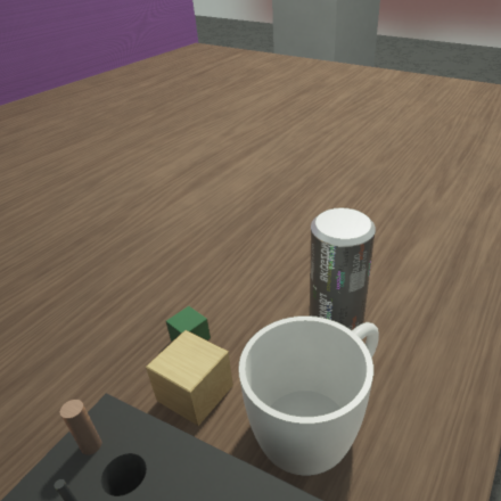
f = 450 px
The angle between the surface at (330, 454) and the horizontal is 82°.
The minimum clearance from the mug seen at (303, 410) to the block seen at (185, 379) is 32 mm.
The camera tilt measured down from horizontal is 36°.
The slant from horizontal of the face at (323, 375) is 81°.
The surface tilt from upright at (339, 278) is 0°.
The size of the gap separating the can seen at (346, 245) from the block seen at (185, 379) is 87 mm.
